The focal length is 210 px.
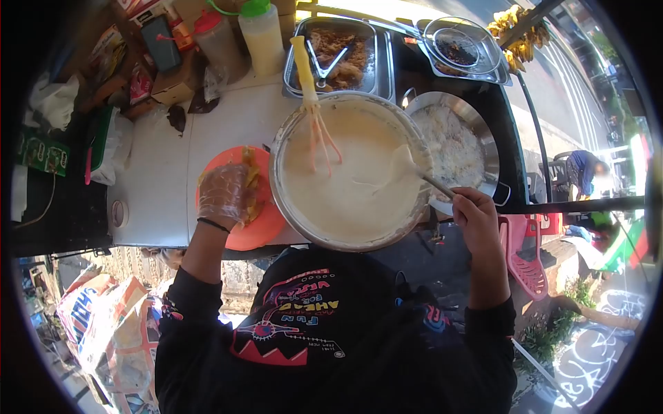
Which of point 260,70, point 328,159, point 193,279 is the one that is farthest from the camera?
point 260,70

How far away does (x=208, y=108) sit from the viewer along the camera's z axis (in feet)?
1.36

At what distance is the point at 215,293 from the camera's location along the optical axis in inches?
12.53

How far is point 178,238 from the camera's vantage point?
0.42 metres

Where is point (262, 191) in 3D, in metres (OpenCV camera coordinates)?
(-0.170, -0.034, 0.446)

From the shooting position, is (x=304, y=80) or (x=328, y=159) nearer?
(x=304, y=80)

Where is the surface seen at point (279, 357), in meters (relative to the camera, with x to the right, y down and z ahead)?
(-0.060, 0.151, 0.169)

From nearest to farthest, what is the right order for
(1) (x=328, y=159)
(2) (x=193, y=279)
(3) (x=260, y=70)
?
(2) (x=193, y=279)
(1) (x=328, y=159)
(3) (x=260, y=70)

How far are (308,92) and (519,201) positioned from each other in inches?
32.09

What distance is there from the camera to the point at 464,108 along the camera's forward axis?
0.56 m

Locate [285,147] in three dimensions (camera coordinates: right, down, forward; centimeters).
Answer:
(-9.9, -11.0, 36.9)

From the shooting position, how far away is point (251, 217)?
42.8 centimetres

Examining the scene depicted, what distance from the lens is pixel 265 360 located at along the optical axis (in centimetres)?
16.3

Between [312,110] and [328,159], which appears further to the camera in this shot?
[328,159]

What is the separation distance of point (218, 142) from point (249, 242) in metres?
0.26

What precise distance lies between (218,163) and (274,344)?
379 millimetres

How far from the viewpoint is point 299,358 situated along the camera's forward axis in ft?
0.56

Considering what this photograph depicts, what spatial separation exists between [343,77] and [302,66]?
0.20m

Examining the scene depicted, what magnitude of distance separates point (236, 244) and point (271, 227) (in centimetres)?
8.6

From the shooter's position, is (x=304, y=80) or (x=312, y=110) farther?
(x=312, y=110)

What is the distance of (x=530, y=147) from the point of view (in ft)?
6.40

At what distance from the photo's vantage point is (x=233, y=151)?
41.1 centimetres

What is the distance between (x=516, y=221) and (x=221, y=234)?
71.74 inches
